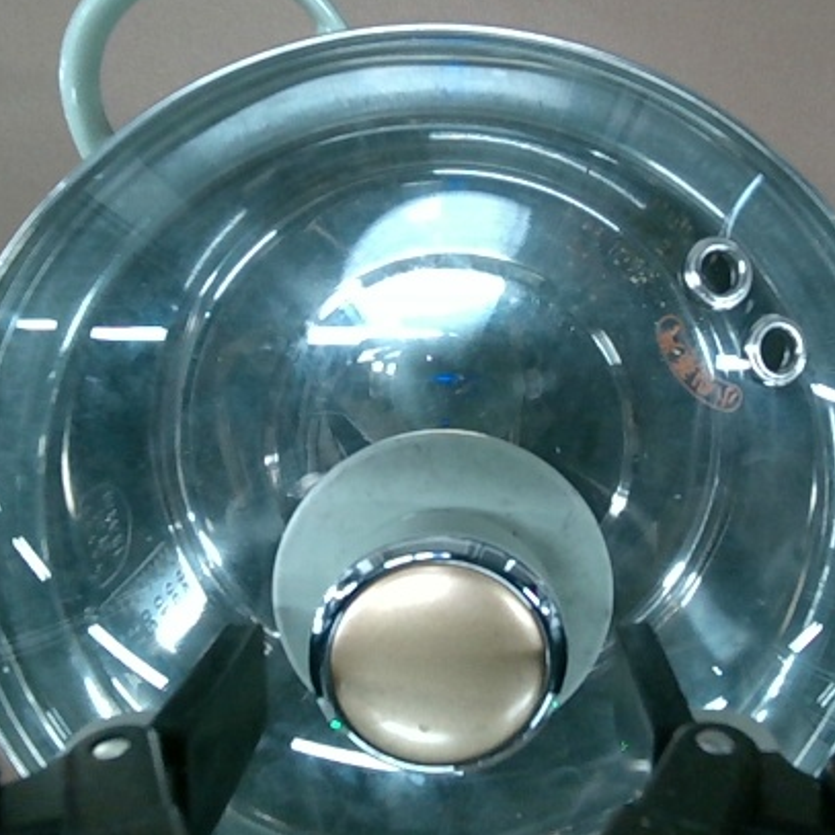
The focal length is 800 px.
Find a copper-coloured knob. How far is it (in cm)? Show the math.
Position in the image: (438, 655)
Opposite edges: (360, 739), (513, 585)
Apparent span = √((513 − 360)² + (739 − 585)²) = 217 px
True span ≈ 4.0 cm
Depth = focal length × true span / apparent span = 800 × 4.0 / 217 = 14.7 cm
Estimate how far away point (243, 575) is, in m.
0.25
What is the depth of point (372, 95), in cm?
18.5
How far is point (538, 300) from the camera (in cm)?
24.4
